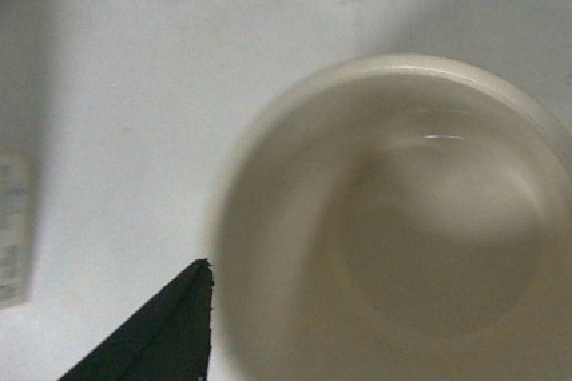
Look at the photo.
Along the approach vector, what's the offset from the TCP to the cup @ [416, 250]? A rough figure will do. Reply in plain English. The forward offset of the cup @ [416, 250] from the gripper's fingertips along the approach axis is 7 cm.
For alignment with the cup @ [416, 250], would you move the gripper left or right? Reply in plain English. Measured against the claw, the cup @ [416, 250] lies right.
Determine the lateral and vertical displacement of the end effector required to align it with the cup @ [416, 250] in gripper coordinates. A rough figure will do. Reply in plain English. To center the cup @ [416, 250] on the tool axis, the gripper moves 1 cm right and 6 cm down.
